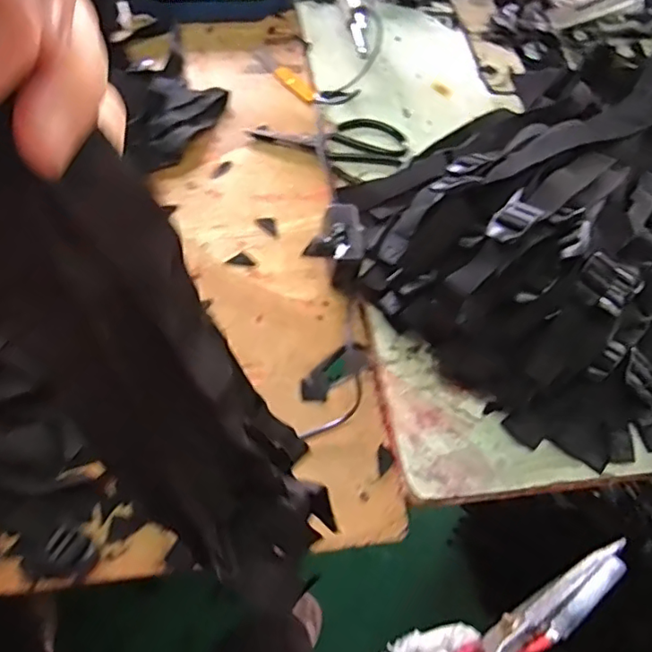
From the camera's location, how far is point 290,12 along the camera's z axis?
2.484 ft

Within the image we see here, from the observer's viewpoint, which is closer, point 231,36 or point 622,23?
point 231,36

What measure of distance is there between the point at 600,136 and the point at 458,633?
436 mm

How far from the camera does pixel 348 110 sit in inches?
27.05

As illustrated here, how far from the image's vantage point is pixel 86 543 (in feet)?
1.471

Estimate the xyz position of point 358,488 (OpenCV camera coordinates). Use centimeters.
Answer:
(2.7, 14.4, 50.8)

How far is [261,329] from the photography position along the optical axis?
0.561 meters

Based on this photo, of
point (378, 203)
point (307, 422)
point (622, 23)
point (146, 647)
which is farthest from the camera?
point (146, 647)

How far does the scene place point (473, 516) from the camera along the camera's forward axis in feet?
4.064

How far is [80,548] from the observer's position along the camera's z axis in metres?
0.445

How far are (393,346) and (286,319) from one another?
0.355 ft

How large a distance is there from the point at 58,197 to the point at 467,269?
0.397 meters

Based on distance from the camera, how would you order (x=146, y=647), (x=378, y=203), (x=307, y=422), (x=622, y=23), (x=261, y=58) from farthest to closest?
(x=146, y=647) > (x=622, y=23) > (x=261, y=58) > (x=378, y=203) > (x=307, y=422)

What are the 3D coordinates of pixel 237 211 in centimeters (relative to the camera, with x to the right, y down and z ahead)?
(-9.8, -12.4, 62.0)

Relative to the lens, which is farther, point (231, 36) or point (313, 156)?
point (231, 36)

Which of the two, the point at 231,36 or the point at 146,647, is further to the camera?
the point at 146,647

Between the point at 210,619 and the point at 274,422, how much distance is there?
34.56 inches

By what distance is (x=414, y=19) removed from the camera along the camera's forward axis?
79.3 centimetres

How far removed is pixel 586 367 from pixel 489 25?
1.695 ft

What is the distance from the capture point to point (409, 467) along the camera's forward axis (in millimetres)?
512

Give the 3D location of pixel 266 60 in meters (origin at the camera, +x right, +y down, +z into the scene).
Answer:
(-0.076, -0.328, 0.708)

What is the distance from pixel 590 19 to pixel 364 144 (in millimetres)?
382

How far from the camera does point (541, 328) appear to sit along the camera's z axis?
0.503 m
